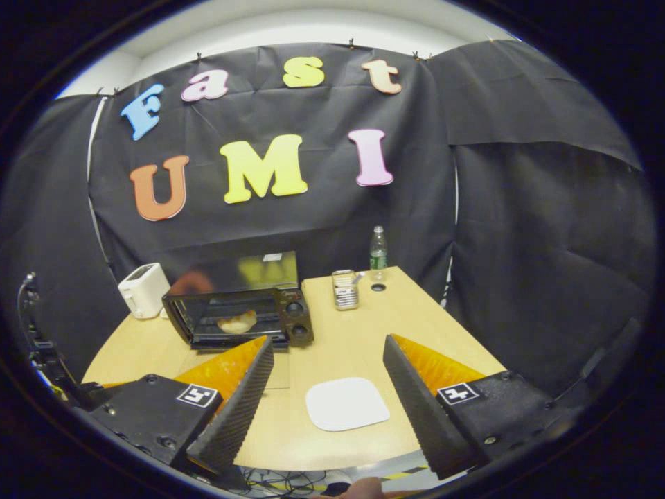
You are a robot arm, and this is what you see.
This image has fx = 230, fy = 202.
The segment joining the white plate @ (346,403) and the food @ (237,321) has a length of 35 cm.
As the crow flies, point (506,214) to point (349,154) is 77 cm.
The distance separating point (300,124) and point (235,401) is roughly 106 cm.
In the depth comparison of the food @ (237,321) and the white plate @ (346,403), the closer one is the white plate.
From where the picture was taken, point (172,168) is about 72 cm away.
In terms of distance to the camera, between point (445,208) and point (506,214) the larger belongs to point (445,208).
